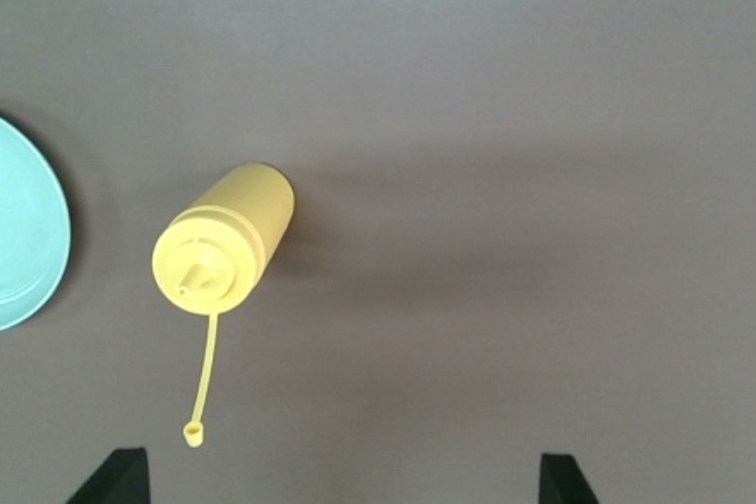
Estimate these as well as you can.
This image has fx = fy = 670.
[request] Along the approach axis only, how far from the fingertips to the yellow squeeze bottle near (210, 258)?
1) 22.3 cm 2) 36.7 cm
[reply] 1
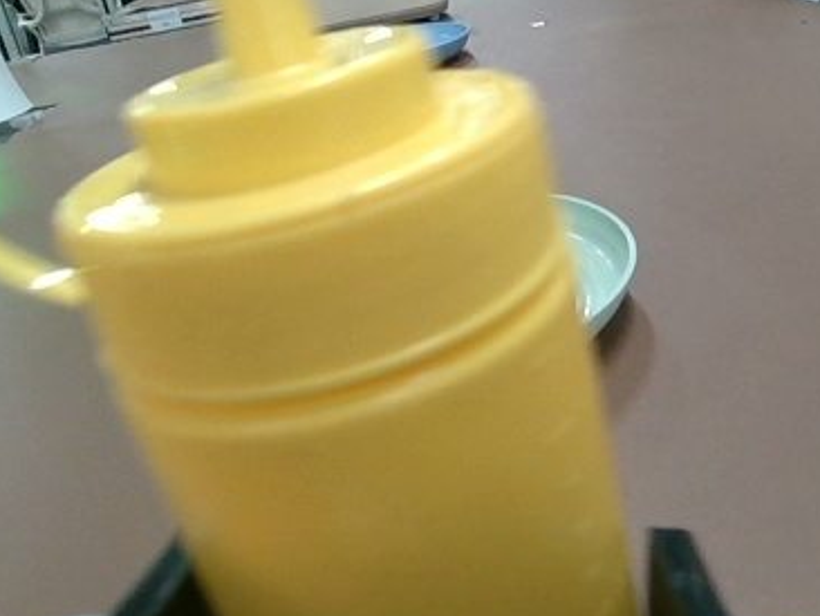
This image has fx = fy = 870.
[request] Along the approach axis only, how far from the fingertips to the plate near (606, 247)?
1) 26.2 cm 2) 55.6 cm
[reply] 1
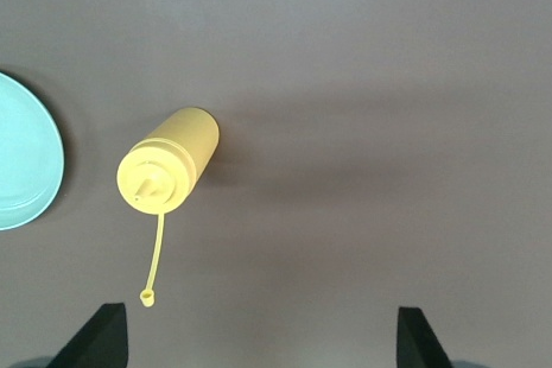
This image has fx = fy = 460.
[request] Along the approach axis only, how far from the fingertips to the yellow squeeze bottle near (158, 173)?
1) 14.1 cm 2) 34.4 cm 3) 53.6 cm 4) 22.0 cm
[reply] 4
